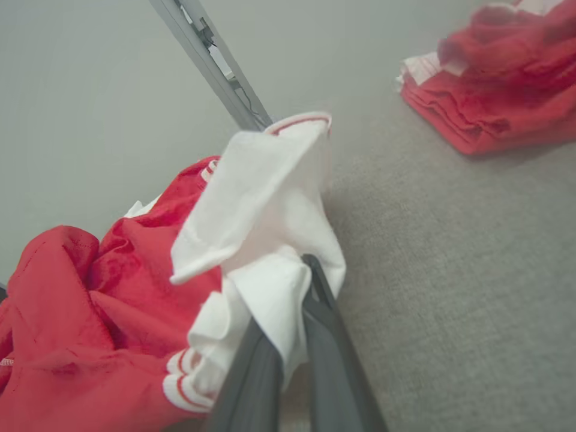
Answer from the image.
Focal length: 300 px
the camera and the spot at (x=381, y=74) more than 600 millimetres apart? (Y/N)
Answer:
N
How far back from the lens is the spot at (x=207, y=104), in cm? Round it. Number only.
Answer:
64
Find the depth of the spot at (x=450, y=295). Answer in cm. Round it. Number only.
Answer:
12
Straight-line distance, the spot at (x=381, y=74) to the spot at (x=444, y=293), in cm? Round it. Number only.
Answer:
27
